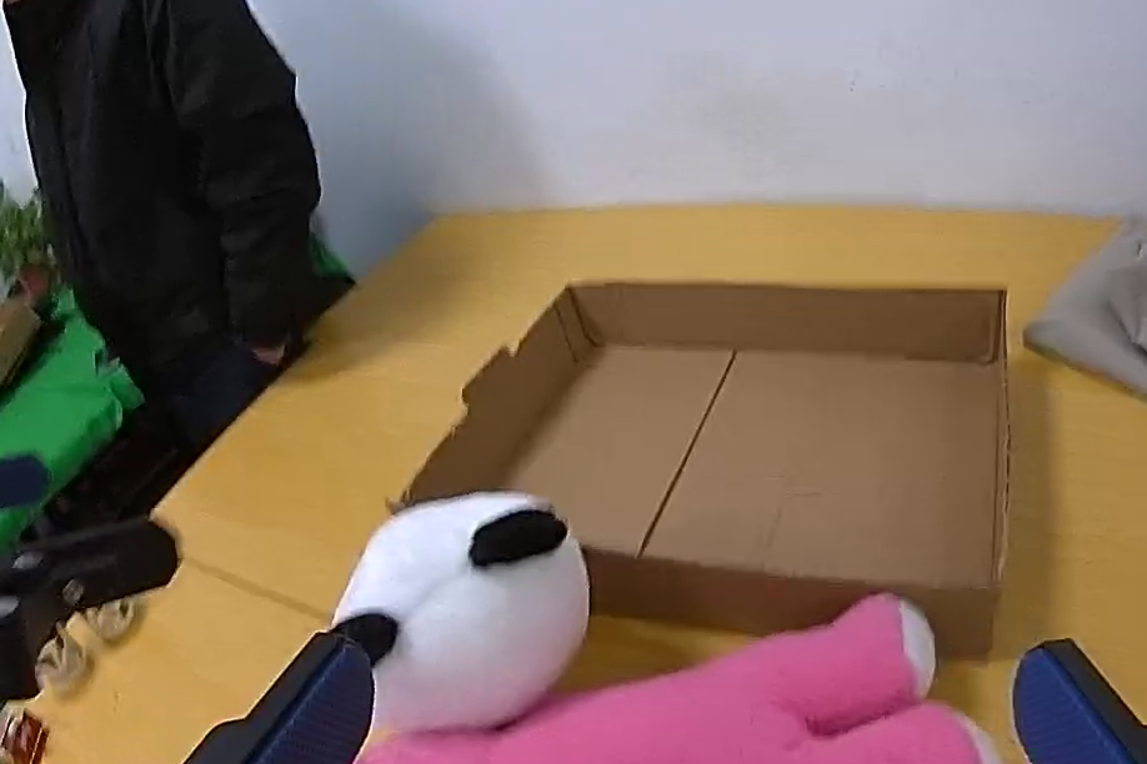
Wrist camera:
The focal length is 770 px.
Input: Considering only horizontal position, should the shallow cardboard box seen at (750, 458) be moved right or left to be centred in the frame?
Output: Left.
Input: Is the shallow cardboard box seen at (750, 458) less broad than 1.2 meters? Reply YES or NO.
Output: YES.
